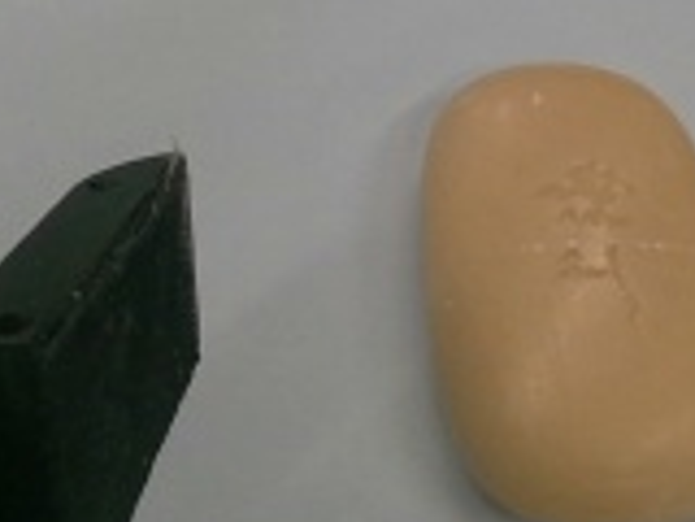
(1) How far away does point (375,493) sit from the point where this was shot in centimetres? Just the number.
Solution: 16.8
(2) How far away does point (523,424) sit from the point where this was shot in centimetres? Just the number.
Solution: 15.2
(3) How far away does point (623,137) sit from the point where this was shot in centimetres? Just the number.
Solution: 17.3
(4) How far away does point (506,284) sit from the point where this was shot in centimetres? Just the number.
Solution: 16.0
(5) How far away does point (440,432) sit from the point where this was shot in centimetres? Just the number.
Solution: 17.3
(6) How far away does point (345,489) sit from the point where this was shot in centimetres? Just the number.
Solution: 16.8
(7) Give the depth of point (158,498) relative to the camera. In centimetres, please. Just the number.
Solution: 16.8
